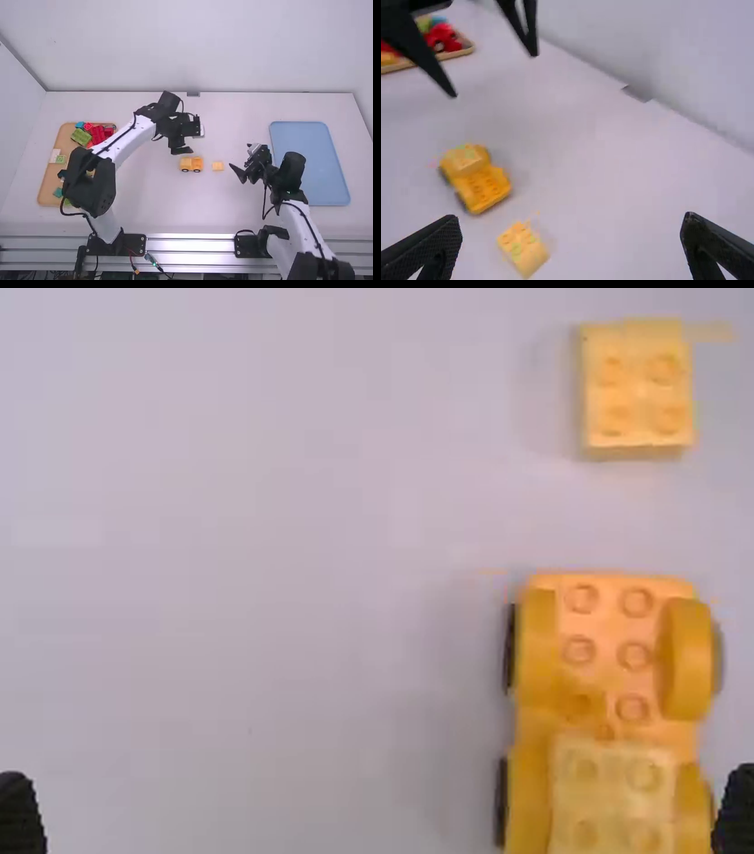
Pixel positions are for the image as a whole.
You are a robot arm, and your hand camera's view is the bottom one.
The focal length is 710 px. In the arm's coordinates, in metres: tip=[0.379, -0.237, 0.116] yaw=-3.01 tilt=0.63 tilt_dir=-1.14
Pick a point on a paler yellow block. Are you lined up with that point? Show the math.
Paler yellow block: at (611, 828)
Going straight down, the gripper lands at: (474, 718)
Error right in the picture ≈ 0.039 m
Error up in the picture ≈ -0.025 m
Picture right, in the arm's axes = (cos(yaw), sin(yaw)) = (cos(-3.01), sin(-3.01)) = (-0.991, -0.131)
Picture up, in the arm's axes = (-sin(yaw), cos(yaw)) = (0.131, -0.991)
Move = error right * picture right + error up * picture up = 0.039 * (-0.991, -0.131) + (-0.025) * (0.131, -0.991) = (-0.042, 0.020) m
Target = tip + move = (0.379, -0.237) + (-0.042, 0.020) = (0.337, -0.217) m
Length of the move = sqrt((-0.042)^2 + 0.020^2) = 0.047 m
Lined up (within 0.02 m)? 0.047 >= 0.02, so no
